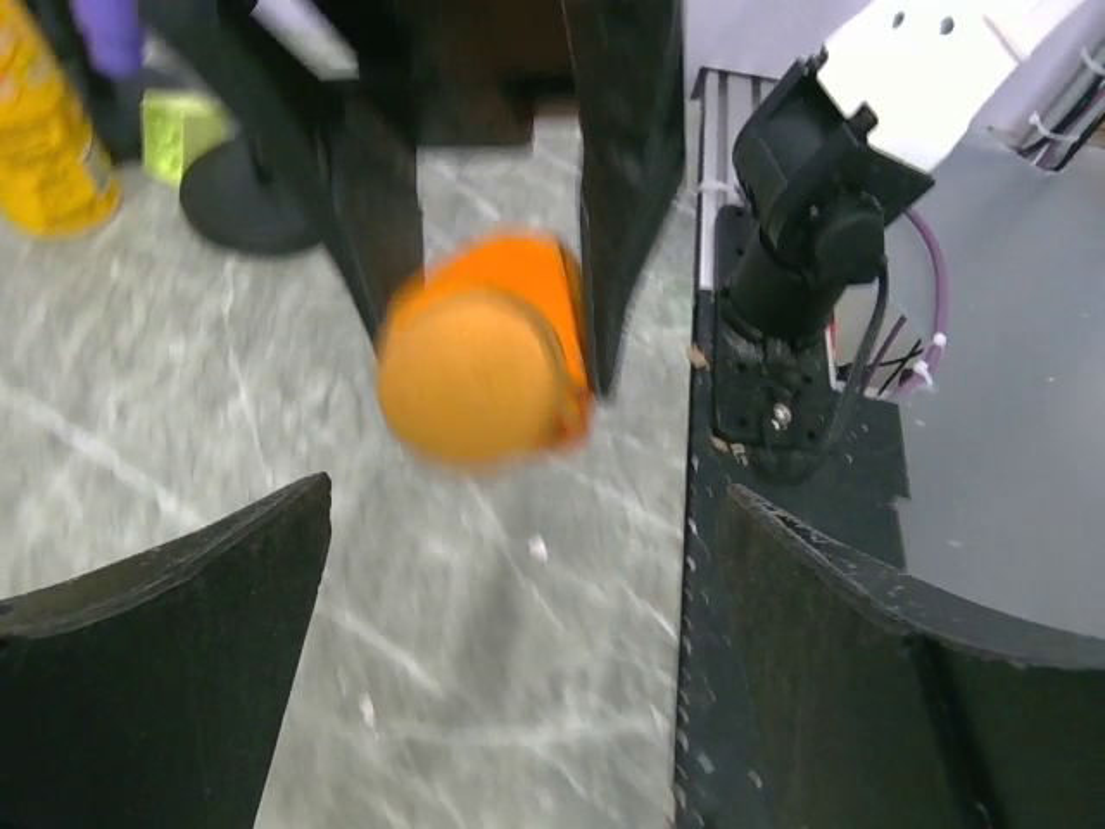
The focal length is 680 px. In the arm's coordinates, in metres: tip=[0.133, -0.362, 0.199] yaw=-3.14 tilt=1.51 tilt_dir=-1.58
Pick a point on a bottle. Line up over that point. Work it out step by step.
Bottle: at (59, 182)
Where the gripper would land: (498, 700)
Error right in the picture ≈ -0.272 m
Error up in the picture ≈ 0.263 m
Picture right, in the arm's axes = (cos(yaw), sin(yaw)) = (cos(-3.14), sin(-3.14)) = (-1.000, -0.002)
Picture up, in the arm's axes = (-sin(yaw), cos(yaw)) = (0.002, -1.000)
Move = error right × picture right + error up × picture up = -0.272 × (-1.000, -0.002) + 0.263 × (0.002, -1.000) = (0.273, -0.262) m
Target = tip + move = (0.133, -0.362) + (0.273, -0.262) = (0.406, -0.624) m
Length of the move = √(0.273² + (-0.262)²) = 0.378 m
Lined up before moving (within 0.02 m)? 0.378 ≥ 0.02, so no
